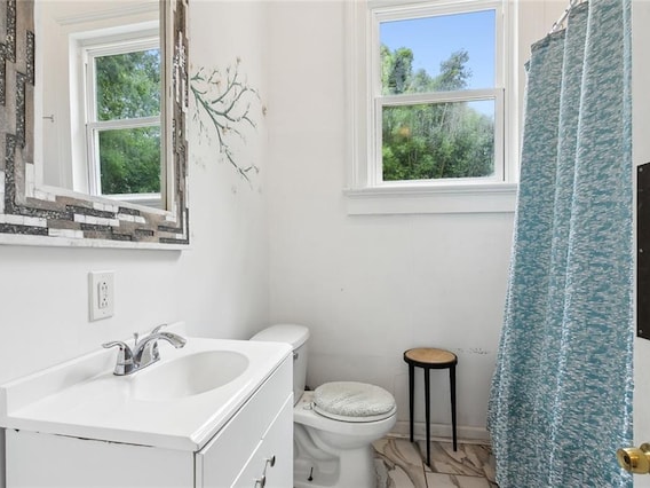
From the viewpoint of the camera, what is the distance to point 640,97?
560 mm

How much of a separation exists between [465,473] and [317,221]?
56.7 inches

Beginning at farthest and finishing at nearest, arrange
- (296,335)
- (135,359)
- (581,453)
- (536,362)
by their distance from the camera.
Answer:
(296,335) → (536,362) → (581,453) → (135,359)

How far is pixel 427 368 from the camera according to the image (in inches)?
69.6

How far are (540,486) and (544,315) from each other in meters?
0.60

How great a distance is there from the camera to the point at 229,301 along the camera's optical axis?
63.4 inches

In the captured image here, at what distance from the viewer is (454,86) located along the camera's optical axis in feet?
6.68

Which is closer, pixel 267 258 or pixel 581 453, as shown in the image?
pixel 581 453

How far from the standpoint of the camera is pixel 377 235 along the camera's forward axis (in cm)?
203

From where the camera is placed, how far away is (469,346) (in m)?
1.95

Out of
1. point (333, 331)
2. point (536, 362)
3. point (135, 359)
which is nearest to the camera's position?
point (135, 359)

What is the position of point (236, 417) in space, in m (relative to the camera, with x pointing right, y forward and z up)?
(-0.17, 0.71, -0.34)

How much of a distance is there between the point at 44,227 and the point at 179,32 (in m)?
0.80

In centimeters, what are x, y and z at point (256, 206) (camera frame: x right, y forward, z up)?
(-37, 196, 20)

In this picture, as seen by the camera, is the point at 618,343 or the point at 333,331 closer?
the point at 618,343

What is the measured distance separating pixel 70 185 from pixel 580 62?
1537 mm

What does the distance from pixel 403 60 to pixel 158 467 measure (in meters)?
2.18

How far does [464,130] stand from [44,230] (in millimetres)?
1968

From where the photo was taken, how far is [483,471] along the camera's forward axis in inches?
67.4

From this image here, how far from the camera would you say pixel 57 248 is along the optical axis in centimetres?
78

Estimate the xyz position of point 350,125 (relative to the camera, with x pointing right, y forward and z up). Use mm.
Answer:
(144, 2050, 669)

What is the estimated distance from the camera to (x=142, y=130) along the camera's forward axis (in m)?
1.07

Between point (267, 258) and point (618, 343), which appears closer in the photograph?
point (618, 343)
